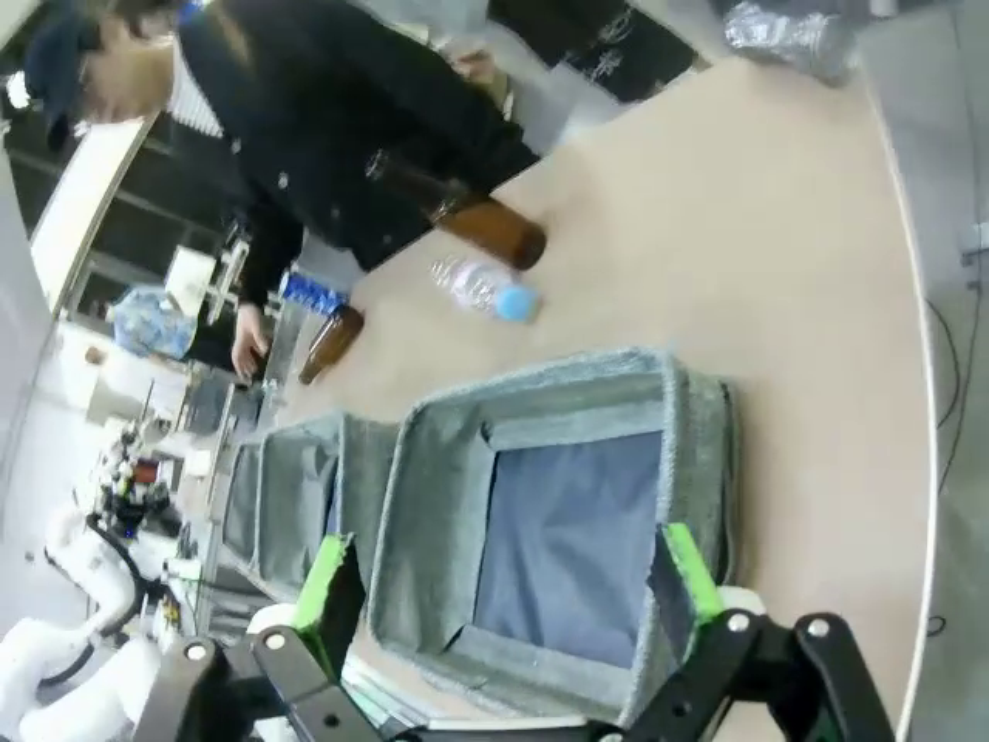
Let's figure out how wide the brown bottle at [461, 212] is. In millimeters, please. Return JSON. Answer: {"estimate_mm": 47}
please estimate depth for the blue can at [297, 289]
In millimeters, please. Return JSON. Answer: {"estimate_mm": 961}
